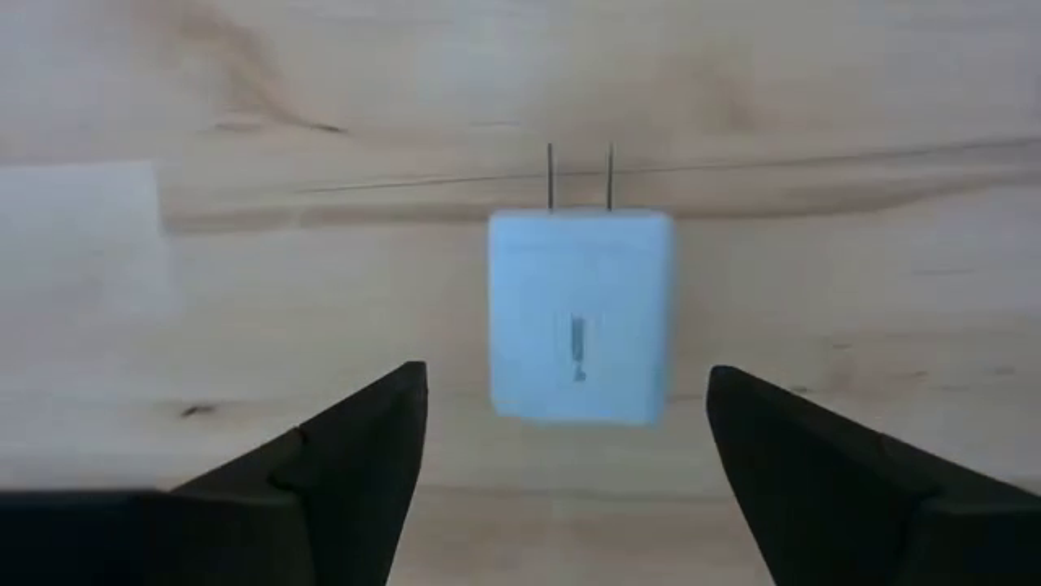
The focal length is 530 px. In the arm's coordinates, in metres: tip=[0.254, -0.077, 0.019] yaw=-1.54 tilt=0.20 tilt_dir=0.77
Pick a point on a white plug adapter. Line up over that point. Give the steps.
White plug adapter: at (581, 314)
Spot straight below the gripper: (573, 375)
Error right in the picture ~ 0.001 m
Error up in the picture ~ 0.013 m
Picture right, in the arm's axes = (cos(yaw), sin(yaw)) = (cos(-1.54), sin(-1.54)) = (0.031, -1.000)
Picture up, in the arm's axes = (-sin(yaw), cos(yaw)) = (1.000, 0.031)
Move = error right * picture right + error up * picture up = 0.001 * (0.031, -1.000) + 0.013 * (1.000, 0.031) = (0.013, -0.001) m
New position = tip + move = (0.254, -0.077) + (0.013, -0.001) = (0.267, -0.078) m
Distance to move = sqrt(0.013**2 + (-0.001)**2) = 0.013 m
Already lined up (within 0.02 m)? 0.013 < 0.02, so yes
